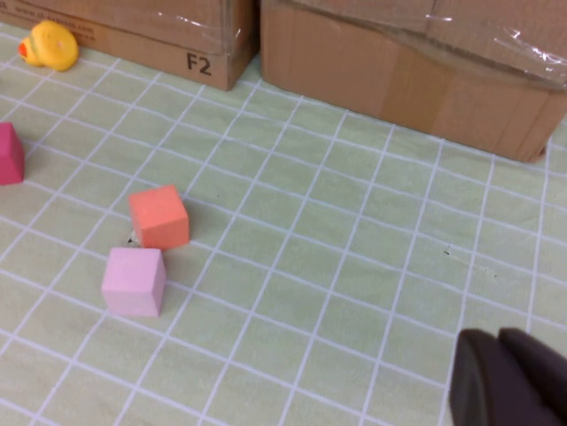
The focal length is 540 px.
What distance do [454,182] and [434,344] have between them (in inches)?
6.63

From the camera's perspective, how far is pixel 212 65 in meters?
0.529

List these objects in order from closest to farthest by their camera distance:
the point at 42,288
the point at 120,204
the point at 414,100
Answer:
the point at 42,288 → the point at 120,204 → the point at 414,100

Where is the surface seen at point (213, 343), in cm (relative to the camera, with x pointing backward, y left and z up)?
(-38.5, 4.9, -8.5)

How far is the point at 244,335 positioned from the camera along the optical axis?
0.390 meters

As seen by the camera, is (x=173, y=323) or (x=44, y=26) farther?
(x=44, y=26)

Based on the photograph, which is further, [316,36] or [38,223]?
[316,36]

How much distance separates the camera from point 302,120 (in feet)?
1.749

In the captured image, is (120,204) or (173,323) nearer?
(173,323)

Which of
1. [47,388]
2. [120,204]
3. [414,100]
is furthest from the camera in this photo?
[414,100]

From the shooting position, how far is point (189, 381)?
36.8 centimetres

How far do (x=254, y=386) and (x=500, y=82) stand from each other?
319mm

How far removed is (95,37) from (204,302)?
32.0 centimetres

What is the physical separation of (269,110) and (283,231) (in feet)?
0.492

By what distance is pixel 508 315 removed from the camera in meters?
0.414

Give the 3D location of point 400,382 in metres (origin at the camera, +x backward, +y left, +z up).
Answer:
(-0.377, -0.082, -0.109)

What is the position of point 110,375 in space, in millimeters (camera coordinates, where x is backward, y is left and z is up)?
(-367, 116, -102)

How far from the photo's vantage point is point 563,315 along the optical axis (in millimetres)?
417

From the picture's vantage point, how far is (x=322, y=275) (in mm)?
425

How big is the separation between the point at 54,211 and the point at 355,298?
0.254 m

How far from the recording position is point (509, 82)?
1.484ft

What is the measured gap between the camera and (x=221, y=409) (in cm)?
35.8
